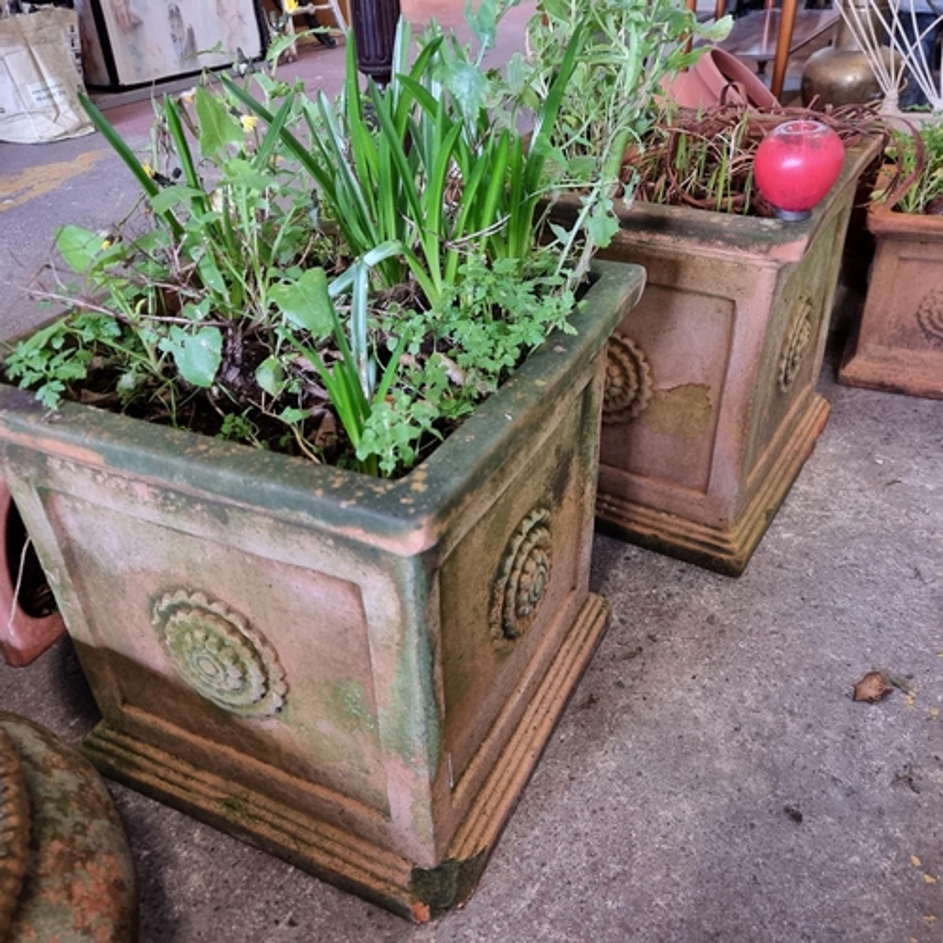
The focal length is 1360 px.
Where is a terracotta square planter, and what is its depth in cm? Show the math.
Position in the image: (717, 374)
Endpoints: (668, 551), (849, 151)
Size in pixels = √((849 − 668)² + (551 − 151)²) = 439 px
Actual size ≈ 47.2 cm
Distance = focal length × actual size ÷ size in pixels = 1360 × 47.2 ÷ 439 = 146.2 cm
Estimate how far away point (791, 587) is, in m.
1.488
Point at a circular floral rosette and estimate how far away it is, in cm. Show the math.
Position in the image: (523, 578)
Endpoints: (506, 640), (542, 510)
Size in pixels = √((542 − 506)² + (640 − 510)²) = 135 px
Actual size ≈ 11.5 cm
Distance = focal length × actual size ÷ size in pixels = 1360 × 11.5 ÷ 135 = 115.9 cm
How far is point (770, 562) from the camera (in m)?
1.527
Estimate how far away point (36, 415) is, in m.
1.016
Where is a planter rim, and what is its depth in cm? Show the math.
Position in the image: (738, 225)
Endpoints: (564, 202), (877, 153)
Size in pixels = √((877 − 564)² + (202 − 153)²) = 317 px
Actual size ≈ 31.1 cm
Distance = focal length × actual size ÷ size in pixels = 1360 × 31.1 ÷ 317 = 133.4 cm
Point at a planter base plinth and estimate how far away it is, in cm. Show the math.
Position in the image: (340, 843)
Endpoints: (102, 772), (532, 768)
Size in pixels = √((532 − 102)² + (772 − 768)²) = 430 px
Actual size ≈ 37.4 cm
Distance = focal length × actual size ÷ size in pixels = 1360 × 37.4 ÷ 430 = 118.3 cm
